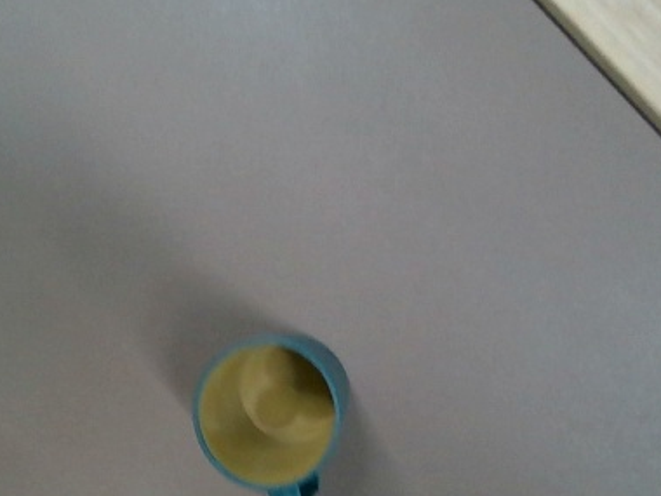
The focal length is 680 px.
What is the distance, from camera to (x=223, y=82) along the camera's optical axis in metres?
0.474

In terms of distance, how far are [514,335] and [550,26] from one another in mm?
201

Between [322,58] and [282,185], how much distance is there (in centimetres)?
9.0

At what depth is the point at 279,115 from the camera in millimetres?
468

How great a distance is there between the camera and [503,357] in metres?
0.440

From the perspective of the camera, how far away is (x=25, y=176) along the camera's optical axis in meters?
0.486

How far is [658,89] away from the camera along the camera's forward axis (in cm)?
42.7

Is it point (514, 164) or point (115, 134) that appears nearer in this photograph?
point (514, 164)

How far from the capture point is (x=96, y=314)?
0.472m

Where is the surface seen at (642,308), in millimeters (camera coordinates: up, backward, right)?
(-39, -433, 197)

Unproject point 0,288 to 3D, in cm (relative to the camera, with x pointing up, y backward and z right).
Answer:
(-2.9, -48.1, -24.2)

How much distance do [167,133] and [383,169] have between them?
0.153m

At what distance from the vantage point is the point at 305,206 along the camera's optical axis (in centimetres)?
46.2

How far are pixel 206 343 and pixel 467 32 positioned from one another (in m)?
0.272

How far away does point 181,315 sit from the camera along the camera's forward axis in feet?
1.527

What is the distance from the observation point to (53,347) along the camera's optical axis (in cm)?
47.4

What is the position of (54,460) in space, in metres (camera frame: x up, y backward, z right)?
(-0.153, -0.467, -0.199)

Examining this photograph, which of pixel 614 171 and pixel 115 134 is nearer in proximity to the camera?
pixel 614 171

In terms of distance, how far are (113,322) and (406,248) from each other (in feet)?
0.693

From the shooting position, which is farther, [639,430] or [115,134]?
[115,134]

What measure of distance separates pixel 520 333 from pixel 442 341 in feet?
0.165
